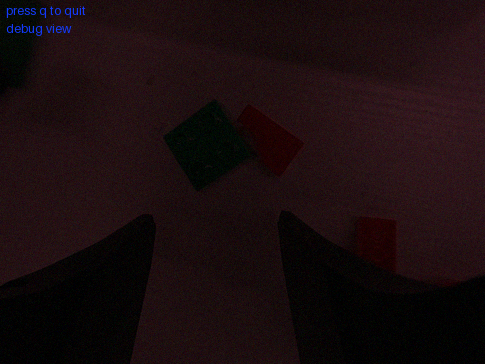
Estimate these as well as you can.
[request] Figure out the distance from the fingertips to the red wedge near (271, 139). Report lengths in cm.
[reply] approx 4.4 centimetres
